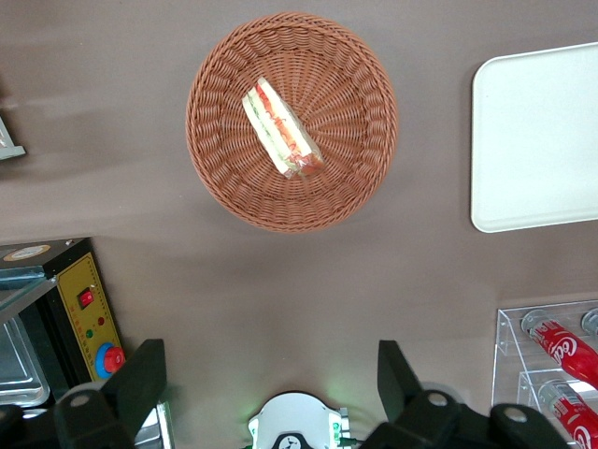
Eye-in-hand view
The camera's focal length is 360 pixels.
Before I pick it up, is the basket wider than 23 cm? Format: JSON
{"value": true}
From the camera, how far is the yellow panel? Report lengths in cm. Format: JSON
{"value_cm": 58.2}
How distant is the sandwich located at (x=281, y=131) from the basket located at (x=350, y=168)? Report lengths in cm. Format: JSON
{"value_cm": 14.6}
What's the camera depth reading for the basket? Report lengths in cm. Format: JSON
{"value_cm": 55.7}
